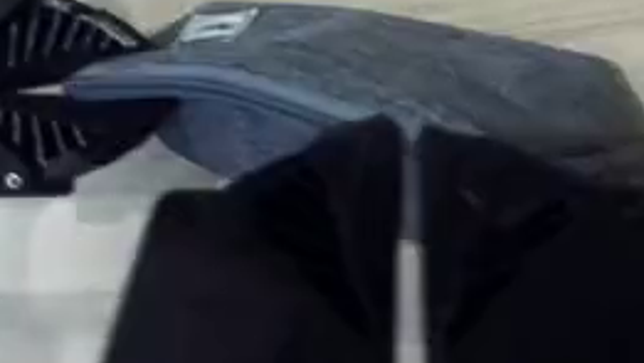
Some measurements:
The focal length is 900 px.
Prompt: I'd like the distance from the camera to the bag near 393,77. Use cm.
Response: ~29 centimetres

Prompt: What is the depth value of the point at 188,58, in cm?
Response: ~33 centimetres

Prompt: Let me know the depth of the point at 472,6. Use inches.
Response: ~14 inches

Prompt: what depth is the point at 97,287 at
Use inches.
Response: ~19 inches

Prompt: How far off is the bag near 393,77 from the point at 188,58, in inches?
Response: ~3 inches

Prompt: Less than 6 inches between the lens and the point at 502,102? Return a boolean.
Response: false

